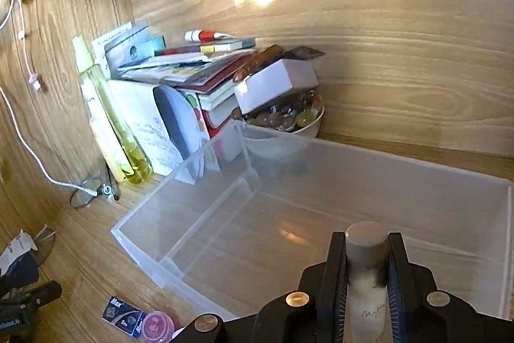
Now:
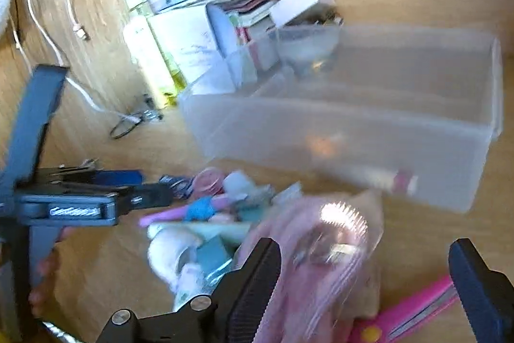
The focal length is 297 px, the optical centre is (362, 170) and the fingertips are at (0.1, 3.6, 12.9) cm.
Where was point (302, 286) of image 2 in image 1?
out of view
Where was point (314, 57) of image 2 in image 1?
[284, 156]
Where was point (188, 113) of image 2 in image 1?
[127, 240]
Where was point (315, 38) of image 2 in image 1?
[285, 139]
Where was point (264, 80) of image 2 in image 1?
[225, 183]
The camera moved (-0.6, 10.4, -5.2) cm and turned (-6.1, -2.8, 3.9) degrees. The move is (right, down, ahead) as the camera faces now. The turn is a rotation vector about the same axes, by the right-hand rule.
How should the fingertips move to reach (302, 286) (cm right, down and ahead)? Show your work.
Match in image 1: out of view, so can't triangulate
Estimated depth ≈ 12.6 cm
Right of the camera ≈ -2.7 cm
Down from the camera ≈ 5.3 cm
From the fingertips = (right, down, depth) - fingertips = (-2.7, 5.3, 12.6) - (0.1, 3.6, 12.9) = (-2.8, 1.7, -0.3) cm
If I closed now, would that point be between the fingertips? maybe
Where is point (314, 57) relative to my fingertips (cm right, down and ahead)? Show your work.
Match in image 1: (284, 156)
Lens distortion: too large to triangulate
Estimated depth ≈ 32.3 cm
Right of the camera ≈ -5.6 cm
Down from the camera ≈ -13.0 cm
From the fingertips = (right, down, depth) - fingertips = (-5.6, -13.0, 32.3) - (0.1, 3.6, 12.9) = (-5.7, -16.6, 19.4) cm
If I closed now, would that point be between the fingertips? no
